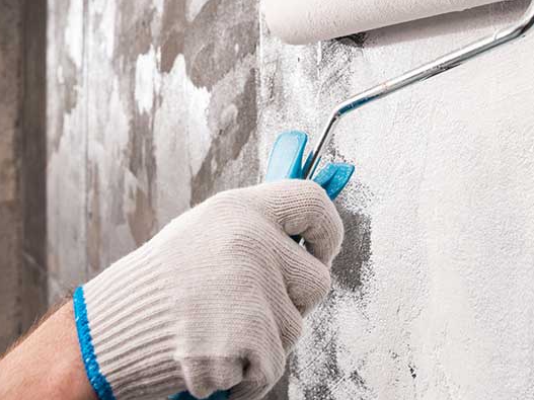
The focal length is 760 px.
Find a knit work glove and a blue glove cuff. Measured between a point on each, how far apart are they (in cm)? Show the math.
Knit work glove: pixel (211, 298), depth ≈ 34.6 cm
Blue glove cuff: pixel (90, 356), depth ≈ 34.8 cm
Difference in the image plane ≈ 6.2 cm
Depth difference = 34.8 - 34.6 = 0.2 cm
Distance = √(difference in the image plane² + depth difference²) = √(6.2² + 0.2²) = 6.2 cm
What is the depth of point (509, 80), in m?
0.350
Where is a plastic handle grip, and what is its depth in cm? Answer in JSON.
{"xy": [279, 171], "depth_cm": 39.7}
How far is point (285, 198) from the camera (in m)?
0.365
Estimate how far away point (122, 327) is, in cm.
34.5
